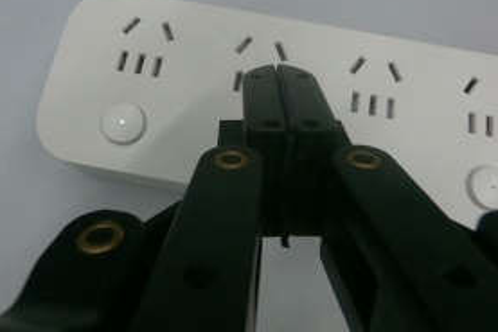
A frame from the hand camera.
Question: please estimate depth for the power strip seen at 495,124
I need it in centimeters. Tell me briefly.
Answer: Estimated at 13.8 cm.

Question: Please determine how far apart the power strip seen at 495,124 and the round white button seen at 124,117 are. I need it in centimeters. Tell me briefly.
Answer: Straight line: 13.0 cm.

Question: How far should the jaws open to grab the round white button seen at 124,117 (centimeters)? Tell me briefly.
Answer: Maybe 1.4 cm.

Question: Depth of the round white button seen at 124,117 from the viewer (centimeters)? Tell me briefly.
Answer: It's roughly 13.3 cm from the lens.

